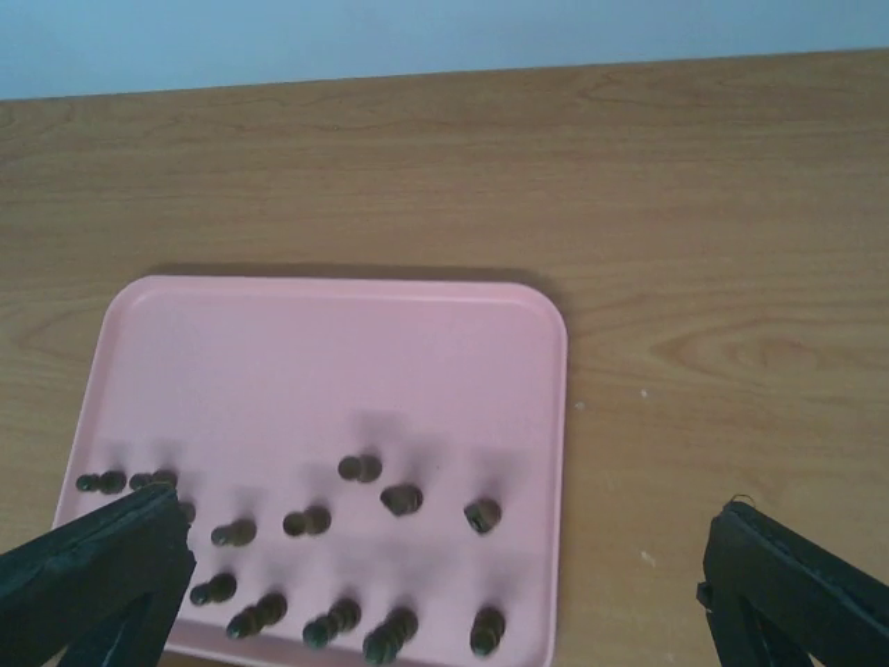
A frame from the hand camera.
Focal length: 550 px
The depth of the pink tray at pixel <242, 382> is 344 millimetres.
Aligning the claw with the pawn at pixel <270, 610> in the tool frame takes 99 millimetres to the left and 192 millimetres down.
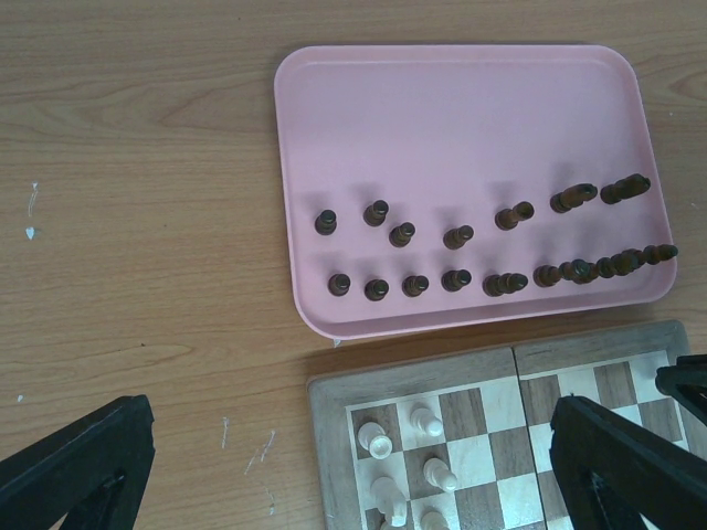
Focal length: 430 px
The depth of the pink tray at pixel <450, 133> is 342 millimetres.
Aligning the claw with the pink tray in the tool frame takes 77 millimetres to the right and 24 millimetres up.
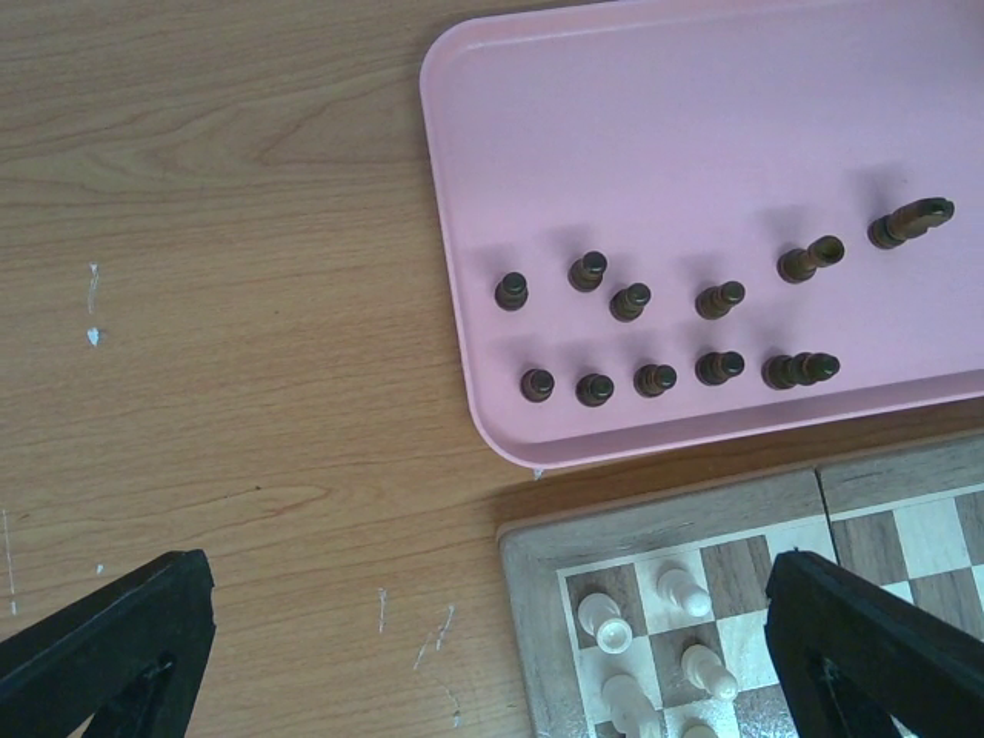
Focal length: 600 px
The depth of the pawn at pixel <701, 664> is 243 millimetres.
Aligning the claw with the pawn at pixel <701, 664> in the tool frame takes 86 millimetres to the right and 139 millimetres down.
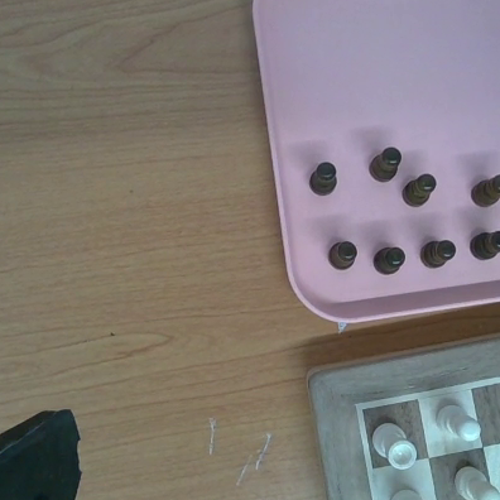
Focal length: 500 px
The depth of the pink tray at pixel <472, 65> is 305 millimetres.
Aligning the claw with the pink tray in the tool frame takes 103 millimetres to the right and 55 millimetres up.
